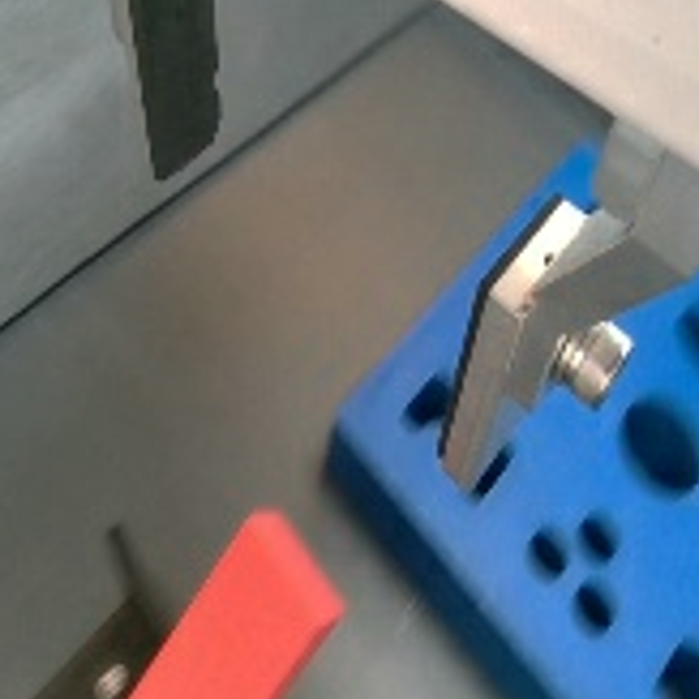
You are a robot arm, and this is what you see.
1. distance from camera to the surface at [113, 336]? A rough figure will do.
approx. 0.39 m
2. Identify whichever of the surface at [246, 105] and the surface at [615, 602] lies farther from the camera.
the surface at [246, 105]
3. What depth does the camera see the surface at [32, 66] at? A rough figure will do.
approx. 0.38 m
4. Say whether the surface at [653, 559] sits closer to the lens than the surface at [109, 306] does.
yes
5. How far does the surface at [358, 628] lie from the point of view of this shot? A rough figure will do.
approx. 0.34 m
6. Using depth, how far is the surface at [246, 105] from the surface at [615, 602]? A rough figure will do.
approx. 0.33 m
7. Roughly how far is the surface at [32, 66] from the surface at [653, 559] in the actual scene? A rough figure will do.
approx. 0.39 m
